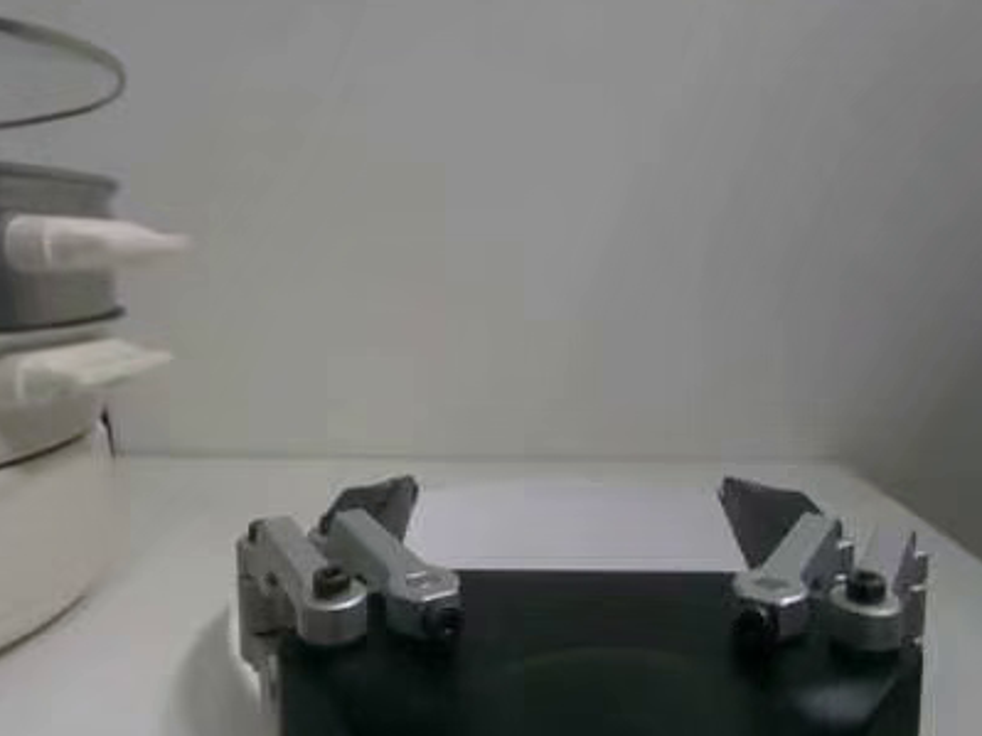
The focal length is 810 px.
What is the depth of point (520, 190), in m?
0.69
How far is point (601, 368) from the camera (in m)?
0.72
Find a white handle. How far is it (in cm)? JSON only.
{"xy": [50, 242], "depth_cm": 35.0}
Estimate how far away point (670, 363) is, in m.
0.72
